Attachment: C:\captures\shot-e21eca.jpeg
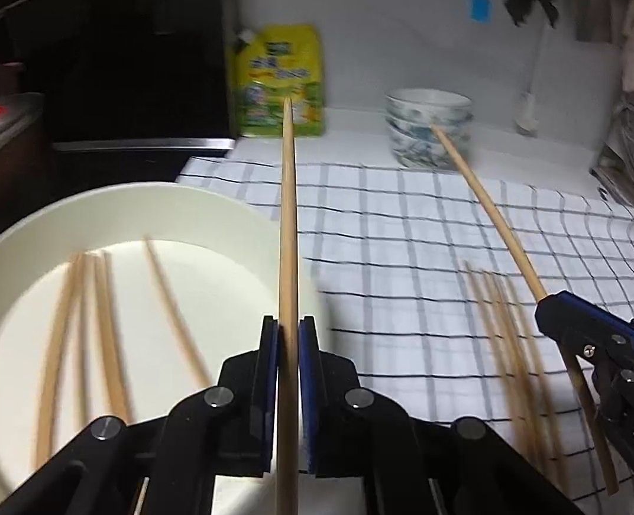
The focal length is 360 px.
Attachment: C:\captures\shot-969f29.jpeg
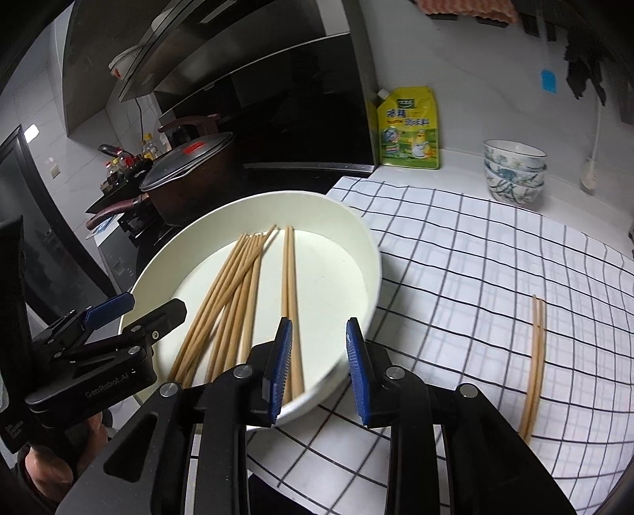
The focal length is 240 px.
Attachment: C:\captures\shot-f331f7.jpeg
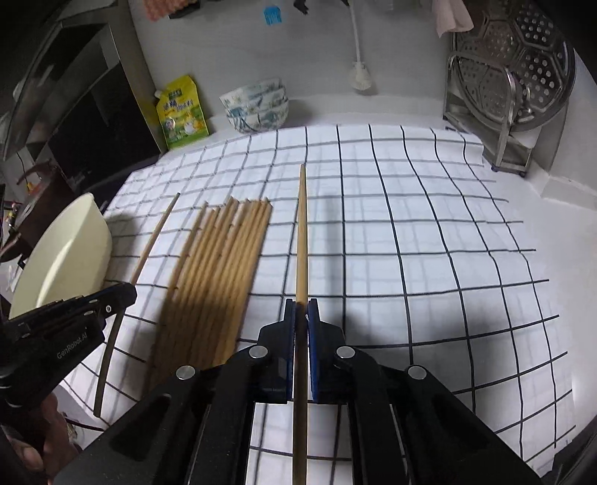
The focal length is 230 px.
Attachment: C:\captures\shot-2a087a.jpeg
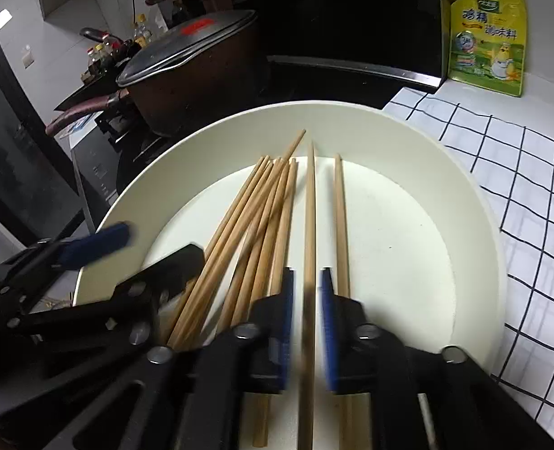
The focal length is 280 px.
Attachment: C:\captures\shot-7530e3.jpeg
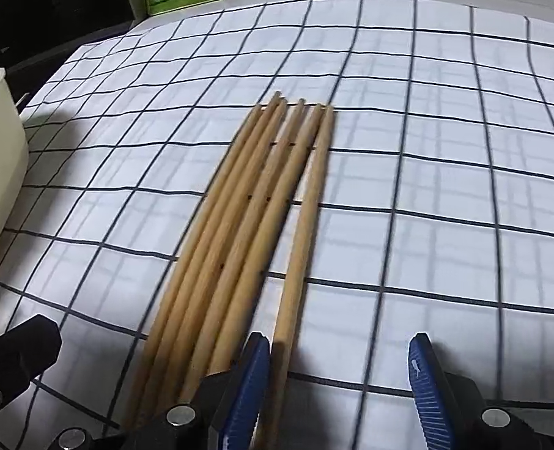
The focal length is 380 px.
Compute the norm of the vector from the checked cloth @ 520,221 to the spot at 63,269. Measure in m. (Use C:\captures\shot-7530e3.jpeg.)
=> 0.23
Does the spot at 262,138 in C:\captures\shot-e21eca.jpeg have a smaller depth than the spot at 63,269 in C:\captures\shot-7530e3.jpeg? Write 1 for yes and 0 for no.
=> 0
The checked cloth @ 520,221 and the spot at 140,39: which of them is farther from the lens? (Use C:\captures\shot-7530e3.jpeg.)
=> spot at 140,39
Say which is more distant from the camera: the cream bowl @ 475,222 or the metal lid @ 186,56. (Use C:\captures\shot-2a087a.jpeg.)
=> metal lid
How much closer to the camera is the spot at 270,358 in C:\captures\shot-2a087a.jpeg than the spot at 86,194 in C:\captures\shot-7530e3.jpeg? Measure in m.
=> 0.15
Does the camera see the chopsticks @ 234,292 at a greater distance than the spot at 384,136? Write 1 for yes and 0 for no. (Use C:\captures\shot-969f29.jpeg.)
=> 0
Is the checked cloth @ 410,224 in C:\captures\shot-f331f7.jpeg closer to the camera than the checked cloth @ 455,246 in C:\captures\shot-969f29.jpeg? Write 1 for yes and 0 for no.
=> 1
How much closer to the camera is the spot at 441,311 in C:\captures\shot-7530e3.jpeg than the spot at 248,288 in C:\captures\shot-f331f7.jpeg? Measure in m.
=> 0.06
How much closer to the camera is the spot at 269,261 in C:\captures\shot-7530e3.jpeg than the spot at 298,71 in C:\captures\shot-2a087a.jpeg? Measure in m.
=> 0.32
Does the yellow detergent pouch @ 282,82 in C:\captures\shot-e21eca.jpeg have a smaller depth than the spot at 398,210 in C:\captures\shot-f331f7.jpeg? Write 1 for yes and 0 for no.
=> 0
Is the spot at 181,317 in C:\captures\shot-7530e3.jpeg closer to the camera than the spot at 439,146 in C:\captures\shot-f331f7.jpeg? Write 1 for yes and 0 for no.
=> 1
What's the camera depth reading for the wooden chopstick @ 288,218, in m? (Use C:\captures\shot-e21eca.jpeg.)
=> 0.15
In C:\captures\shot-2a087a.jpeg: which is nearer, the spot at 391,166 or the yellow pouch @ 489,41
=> spot at 391,166
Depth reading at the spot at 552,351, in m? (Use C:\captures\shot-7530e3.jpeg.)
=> 0.10
